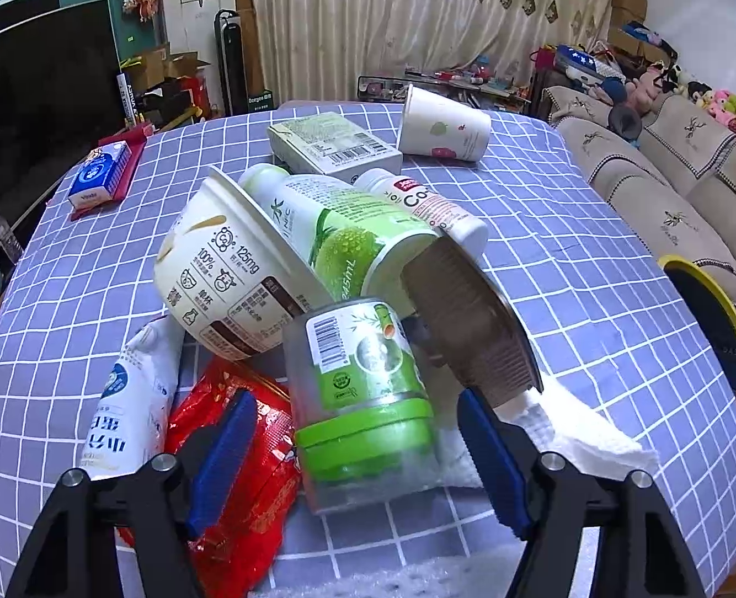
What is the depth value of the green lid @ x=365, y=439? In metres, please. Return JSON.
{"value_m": 0.095}
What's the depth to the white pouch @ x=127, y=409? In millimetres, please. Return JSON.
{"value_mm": 98}
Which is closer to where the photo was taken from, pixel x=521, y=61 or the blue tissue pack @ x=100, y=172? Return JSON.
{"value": "blue tissue pack @ x=100, y=172"}
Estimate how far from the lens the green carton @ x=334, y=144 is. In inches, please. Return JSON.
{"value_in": 10.1}
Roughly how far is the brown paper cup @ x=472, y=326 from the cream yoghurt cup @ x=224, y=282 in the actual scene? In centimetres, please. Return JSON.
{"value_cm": 8.8}
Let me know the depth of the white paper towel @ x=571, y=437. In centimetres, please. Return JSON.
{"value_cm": 11.8}
